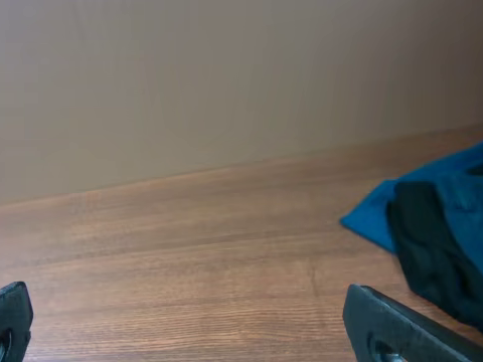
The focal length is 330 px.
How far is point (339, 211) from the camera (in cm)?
43.1
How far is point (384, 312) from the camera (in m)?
0.077
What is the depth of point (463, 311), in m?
0.260
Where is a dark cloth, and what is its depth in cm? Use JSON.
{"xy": [447, 281], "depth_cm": 28.0}
